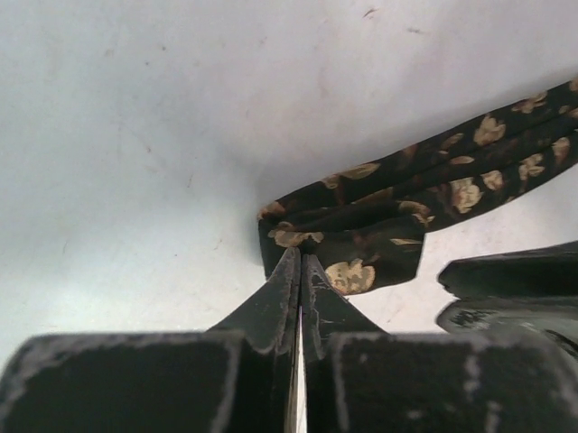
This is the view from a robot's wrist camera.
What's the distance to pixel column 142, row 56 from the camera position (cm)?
13.8
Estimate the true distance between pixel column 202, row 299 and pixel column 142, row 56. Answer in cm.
10.0
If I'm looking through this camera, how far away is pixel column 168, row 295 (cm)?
16.5
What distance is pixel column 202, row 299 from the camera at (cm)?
17.3
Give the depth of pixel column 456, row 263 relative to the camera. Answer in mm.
163
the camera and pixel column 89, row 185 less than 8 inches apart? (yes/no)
Yes
